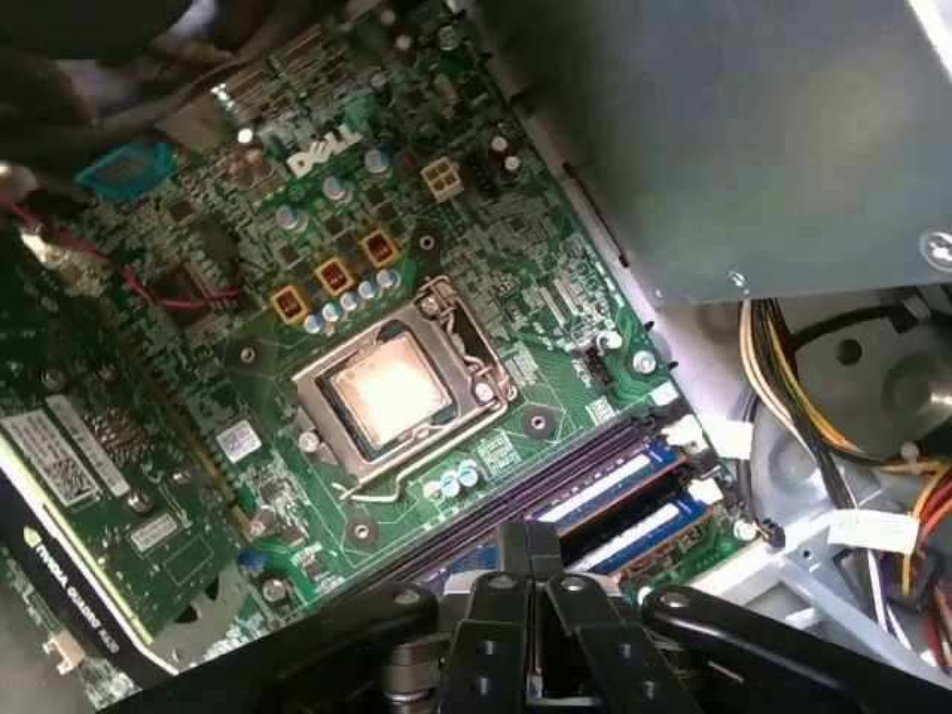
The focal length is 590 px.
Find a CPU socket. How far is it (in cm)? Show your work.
Location: (421, 380)
Opposite edges: (320, 438), (484, 337)
Size in pixels = sqrt((484 - 320)^2 + (438 - 337)^2) = 193 px
Physical size: about 6.8 cm
Distance from the camera = focal length * physical size / size in pixels = 590 * 6.8 / 193 = 20.8 cm
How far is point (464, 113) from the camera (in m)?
0.20
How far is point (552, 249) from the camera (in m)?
0.21
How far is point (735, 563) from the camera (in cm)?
22.3
